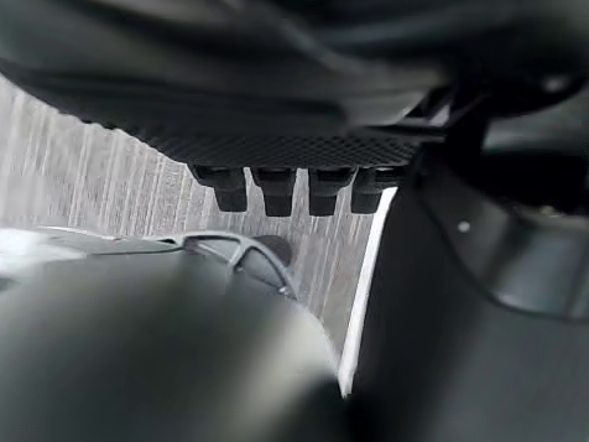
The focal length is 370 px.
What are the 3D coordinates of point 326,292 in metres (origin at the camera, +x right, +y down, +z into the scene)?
(0.053, 0.120, 0.602)

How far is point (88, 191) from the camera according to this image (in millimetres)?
592

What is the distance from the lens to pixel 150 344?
0.075 metres

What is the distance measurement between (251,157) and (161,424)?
5.5 cm

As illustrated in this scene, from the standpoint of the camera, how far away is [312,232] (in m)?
0.602

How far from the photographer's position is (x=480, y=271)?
0.047 meters

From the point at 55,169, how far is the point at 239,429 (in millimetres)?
653

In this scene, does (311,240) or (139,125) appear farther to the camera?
(311,240)

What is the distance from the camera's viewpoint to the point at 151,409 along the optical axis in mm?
61

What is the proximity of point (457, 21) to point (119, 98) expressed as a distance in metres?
0.046

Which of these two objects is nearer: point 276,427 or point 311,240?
point 276,427

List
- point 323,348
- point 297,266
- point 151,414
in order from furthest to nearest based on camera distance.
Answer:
point 297,266, point 323,348, point 151,414

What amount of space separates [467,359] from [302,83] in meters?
0.044

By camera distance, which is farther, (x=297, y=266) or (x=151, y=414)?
(x=297, y=266)

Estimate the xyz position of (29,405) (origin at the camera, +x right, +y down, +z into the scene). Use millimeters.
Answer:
(-44, 30, 59)

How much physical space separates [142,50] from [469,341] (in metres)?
0.057

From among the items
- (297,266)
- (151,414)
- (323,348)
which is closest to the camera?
(151,414)

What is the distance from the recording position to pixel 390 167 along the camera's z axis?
9.5 cm

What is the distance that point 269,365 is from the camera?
7.6 centimetres

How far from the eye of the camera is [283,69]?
0.049 meters

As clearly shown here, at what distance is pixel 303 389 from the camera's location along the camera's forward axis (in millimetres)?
74

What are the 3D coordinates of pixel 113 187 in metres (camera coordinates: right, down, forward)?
(-0.284, -0.051, 0.593)

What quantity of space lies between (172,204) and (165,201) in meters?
0.013
